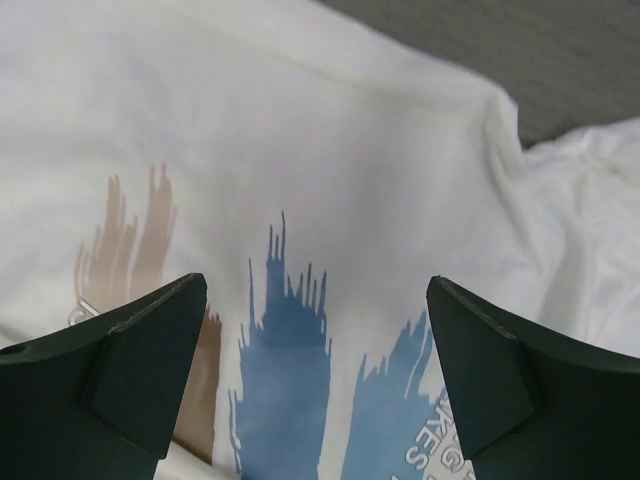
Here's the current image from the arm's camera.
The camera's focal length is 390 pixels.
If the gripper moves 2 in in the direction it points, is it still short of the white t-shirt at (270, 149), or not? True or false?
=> true
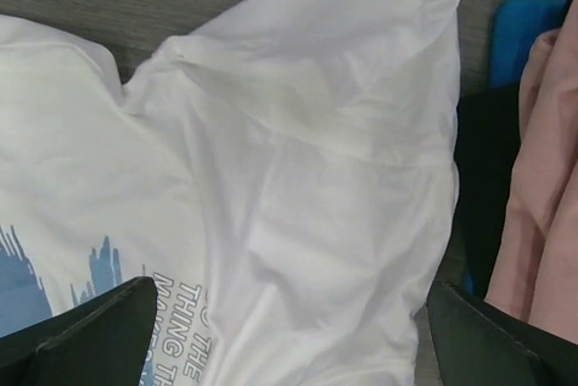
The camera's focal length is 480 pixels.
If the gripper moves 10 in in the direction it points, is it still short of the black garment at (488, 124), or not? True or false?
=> false
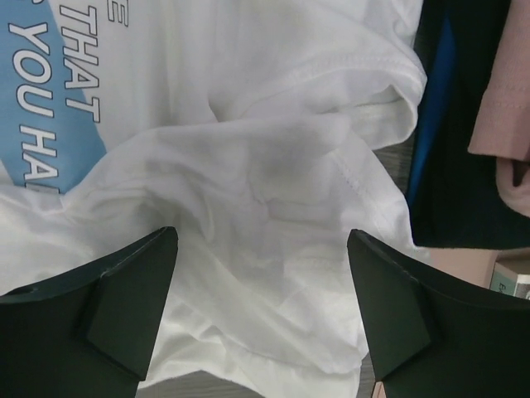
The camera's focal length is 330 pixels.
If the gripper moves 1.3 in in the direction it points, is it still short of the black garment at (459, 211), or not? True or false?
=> false
